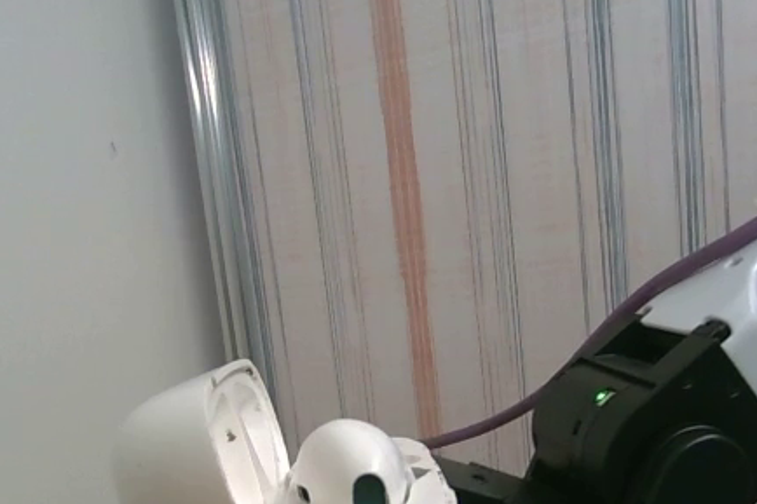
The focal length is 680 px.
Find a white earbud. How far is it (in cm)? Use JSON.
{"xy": [353, 475], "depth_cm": 7.5}
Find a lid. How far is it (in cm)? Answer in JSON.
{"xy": [201, 454], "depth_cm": 8.1}
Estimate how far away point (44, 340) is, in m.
0.722
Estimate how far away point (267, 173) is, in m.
0.860
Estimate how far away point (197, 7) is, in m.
0.844
